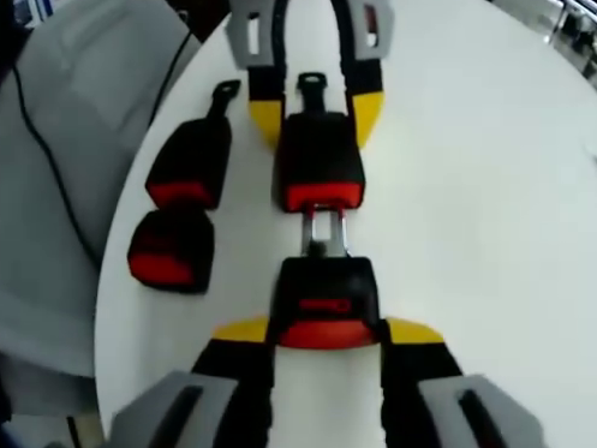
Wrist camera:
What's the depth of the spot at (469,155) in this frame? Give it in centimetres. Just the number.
17.7
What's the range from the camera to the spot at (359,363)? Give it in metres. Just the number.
0.122
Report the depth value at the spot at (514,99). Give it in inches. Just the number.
8.6
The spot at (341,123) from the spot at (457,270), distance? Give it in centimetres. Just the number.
12.4
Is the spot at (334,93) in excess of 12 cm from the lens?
yes
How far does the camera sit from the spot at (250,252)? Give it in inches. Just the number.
6.0
